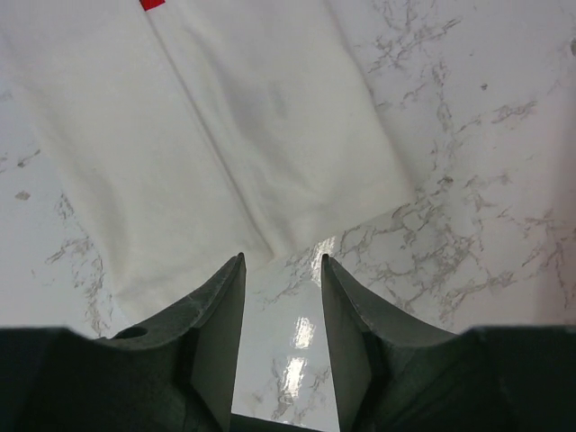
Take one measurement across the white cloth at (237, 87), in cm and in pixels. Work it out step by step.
Real size ≈ 24.6 cm
Opposite edges: (58, 167), (342, 41)
Size in the image = √((342 − 58)² + (167 − 41)²) = 311 px
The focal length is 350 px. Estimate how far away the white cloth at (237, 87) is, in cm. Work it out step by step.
Depth = focal length × real size / size in the image = 350 × 24.6 / 311 = 27.7 cm
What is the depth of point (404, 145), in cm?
28.4
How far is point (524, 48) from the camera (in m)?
0.283
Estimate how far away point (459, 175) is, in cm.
28.7
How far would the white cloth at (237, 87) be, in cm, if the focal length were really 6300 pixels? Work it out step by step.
Depth = focal length × real size / size in the image = 6300 × 24.6 / 311 = 498.3 cm
